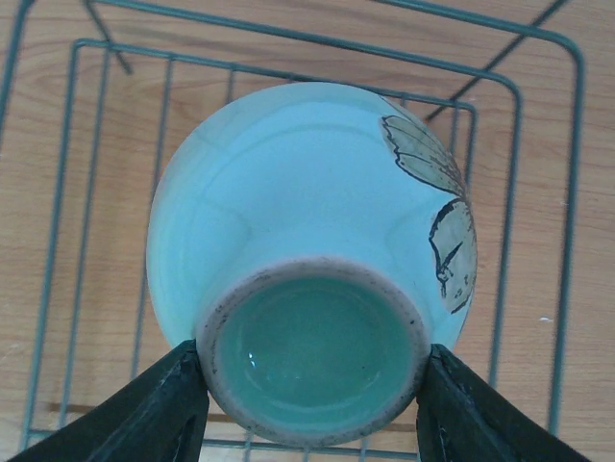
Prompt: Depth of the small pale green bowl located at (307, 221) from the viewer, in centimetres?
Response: Close to 8.5 cm.

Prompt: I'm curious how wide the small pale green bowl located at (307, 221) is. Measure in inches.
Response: Around 3.4 in across.

